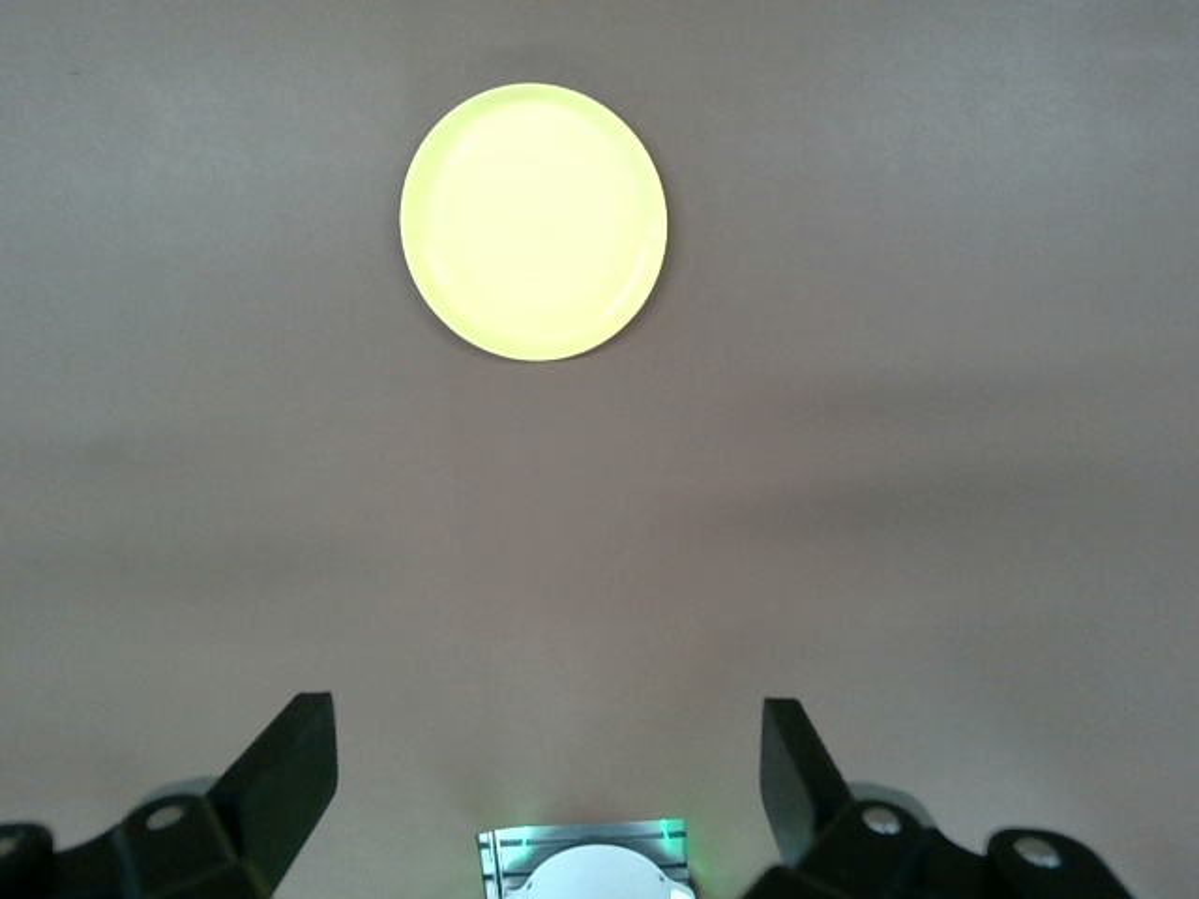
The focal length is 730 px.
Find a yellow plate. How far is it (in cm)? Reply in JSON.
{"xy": [534, 201], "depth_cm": 51.0}
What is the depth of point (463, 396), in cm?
55.4
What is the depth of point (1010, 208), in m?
0.521
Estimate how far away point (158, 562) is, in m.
0.587
